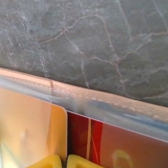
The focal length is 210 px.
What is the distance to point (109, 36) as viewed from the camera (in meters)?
0.07

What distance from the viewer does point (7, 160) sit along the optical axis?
0.417 feet

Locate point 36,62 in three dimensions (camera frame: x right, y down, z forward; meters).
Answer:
(-0.022, -0.010, 0.095)

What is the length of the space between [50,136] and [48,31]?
1.91 inches

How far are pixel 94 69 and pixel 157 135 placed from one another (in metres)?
0.03

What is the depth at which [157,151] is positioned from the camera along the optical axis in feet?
0.24

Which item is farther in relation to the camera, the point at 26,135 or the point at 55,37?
the point at 26,135

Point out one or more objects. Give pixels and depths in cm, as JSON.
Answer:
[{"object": "card", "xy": [133, 159], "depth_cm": 7.8}]

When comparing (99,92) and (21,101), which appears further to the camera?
(21,101)

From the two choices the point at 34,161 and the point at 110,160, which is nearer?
the point at 110,160

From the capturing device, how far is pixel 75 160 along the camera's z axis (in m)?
0.08

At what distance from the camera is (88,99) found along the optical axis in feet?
0.27

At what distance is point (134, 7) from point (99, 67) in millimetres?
23

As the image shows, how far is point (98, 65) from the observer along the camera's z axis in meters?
0.08

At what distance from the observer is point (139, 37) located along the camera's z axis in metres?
0.07

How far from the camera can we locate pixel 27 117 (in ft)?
0.34

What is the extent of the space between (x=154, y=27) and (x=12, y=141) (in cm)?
9.7

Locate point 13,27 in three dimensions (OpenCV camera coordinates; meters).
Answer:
(-0.034, -0.027, 0.097)
